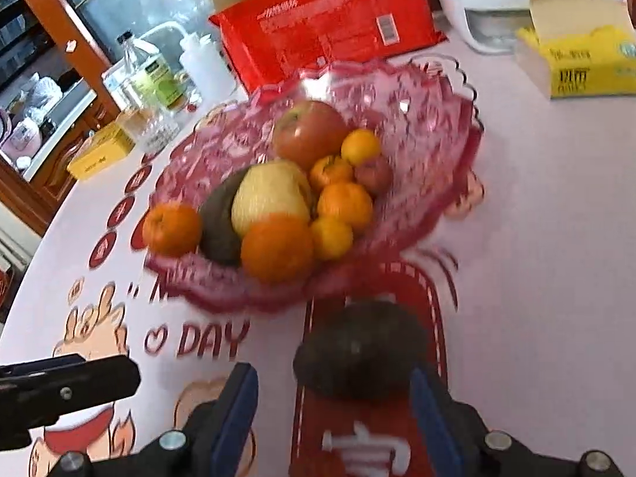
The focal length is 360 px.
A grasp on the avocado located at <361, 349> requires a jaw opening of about seven centimetres.
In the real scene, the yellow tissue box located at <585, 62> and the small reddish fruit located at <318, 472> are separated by forty-three centimetres, point to point.
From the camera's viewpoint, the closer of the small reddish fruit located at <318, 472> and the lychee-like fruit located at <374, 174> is the small reddish fruit.
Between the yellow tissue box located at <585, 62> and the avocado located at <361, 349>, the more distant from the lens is the yellow tissue box.
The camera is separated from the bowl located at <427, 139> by twenty-six centimetres.
